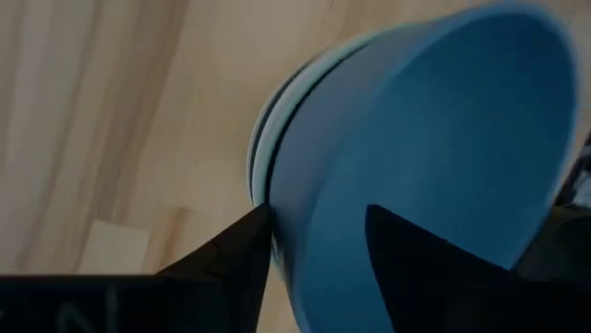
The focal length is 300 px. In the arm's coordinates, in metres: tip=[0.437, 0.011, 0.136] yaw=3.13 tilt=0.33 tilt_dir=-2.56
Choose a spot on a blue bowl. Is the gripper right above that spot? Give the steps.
Blue bowl: pixel (429, 129)
Spot straight below the gripper: (263, 164)
Error right in the image: about 0.083 m
Error up in the image: about 0.030 m
Image right, in the arm's axes = (cos(yaw), sin(yaw)) = (cos(3.13), sin(3.13)) = (-1.000, 0.012)
Image up, in the arm's axes = (-sin(yaw), cos(yaw)) = (-0.012, -1.000)
Move = error right * image right + error up * image up = 0.083 * (-1.000, 0.012) + 0.030 * (-0.012, -1.000) = (-0.083, -0.029) m
Target = tip + move = (0.437, 0.011) + (-0.083, -0.029) = (0.354, -0.018) m
Length of the move = sqrt((-0.083)^2 + (-0.029)^2) = 0.088 m
Lined up (within 0.02 m)? 0.088 >= 0.02, so no
